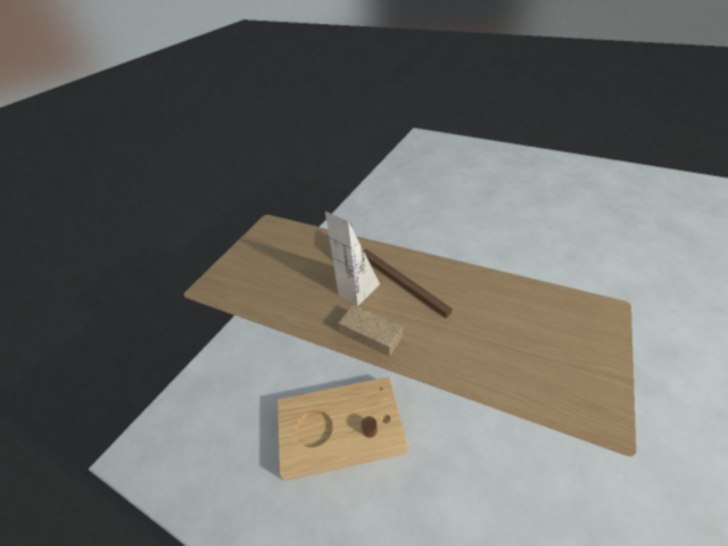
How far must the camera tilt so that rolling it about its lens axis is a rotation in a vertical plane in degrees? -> 44
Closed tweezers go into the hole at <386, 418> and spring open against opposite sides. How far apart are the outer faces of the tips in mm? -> 11
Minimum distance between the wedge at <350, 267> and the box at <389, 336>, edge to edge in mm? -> 19
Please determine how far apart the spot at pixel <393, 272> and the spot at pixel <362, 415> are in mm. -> 258
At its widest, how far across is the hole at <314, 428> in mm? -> 44
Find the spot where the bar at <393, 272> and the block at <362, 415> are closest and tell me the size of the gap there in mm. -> 142
